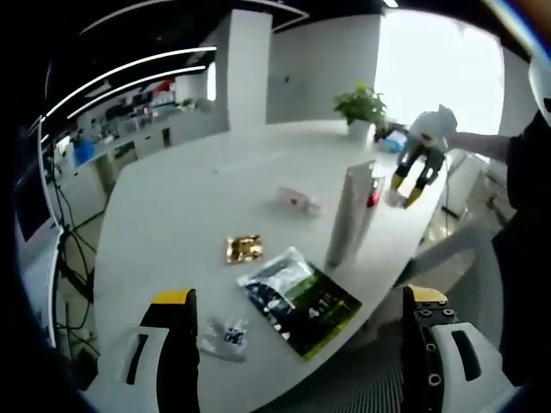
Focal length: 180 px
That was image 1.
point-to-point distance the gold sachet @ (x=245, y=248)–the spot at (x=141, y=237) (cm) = 26.7
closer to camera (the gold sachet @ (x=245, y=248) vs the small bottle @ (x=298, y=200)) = gold sachet
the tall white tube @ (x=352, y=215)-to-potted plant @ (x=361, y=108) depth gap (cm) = 66.5
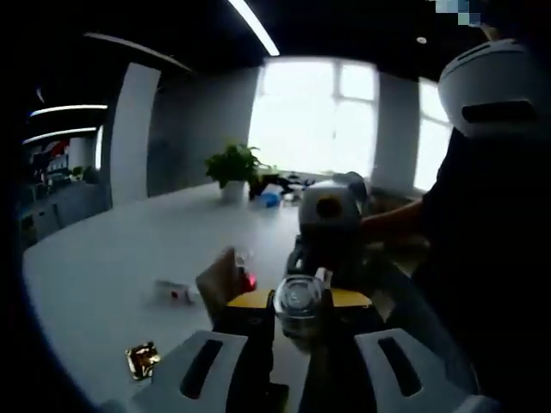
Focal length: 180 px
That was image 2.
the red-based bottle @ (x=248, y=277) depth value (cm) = 20.3
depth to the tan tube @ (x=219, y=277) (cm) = 13.9
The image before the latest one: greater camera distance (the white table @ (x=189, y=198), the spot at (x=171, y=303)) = white table @ (x=189, y=198)
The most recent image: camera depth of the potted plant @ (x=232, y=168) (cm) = 98.3
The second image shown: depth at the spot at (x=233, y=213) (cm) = 84.4
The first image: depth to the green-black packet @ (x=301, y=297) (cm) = 24.5
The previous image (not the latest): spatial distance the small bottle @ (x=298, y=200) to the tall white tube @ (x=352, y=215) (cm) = 21.7
